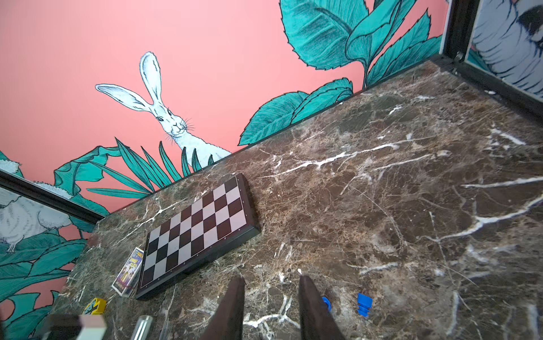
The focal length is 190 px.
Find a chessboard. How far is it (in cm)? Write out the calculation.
Location: (212, 227)
Edge pixels: (141, 270), (251, 201)
Span in the image = √((251 − 141)² + (270 − 201)²) = 130 px
Physical span ≈ 28.1 cm
Distance from the camera = focal length × physical span / span in the image = 190 × 28.1 / 130 = 41.1 cm
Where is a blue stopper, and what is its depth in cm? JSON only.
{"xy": [364, 300], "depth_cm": 23.1}
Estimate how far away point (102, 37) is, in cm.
37.2
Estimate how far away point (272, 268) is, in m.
0.31
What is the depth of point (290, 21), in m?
0.37
